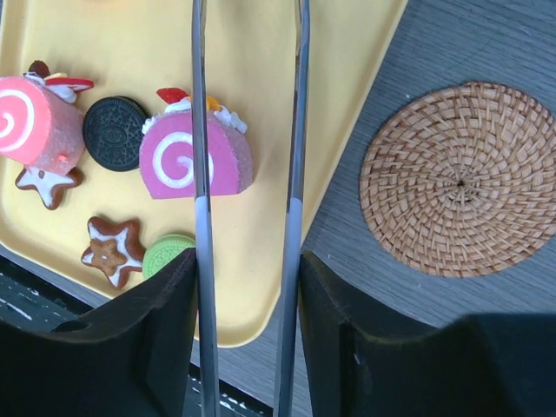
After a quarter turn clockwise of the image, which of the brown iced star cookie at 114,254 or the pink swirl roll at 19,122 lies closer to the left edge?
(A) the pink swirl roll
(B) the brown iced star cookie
(B)
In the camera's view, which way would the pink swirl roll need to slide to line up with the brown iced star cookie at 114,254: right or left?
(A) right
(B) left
(A)
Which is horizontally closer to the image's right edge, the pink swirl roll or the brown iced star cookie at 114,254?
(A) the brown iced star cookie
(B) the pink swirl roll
(A)
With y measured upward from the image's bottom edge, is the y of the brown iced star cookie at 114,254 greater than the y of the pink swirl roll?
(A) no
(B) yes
(A)
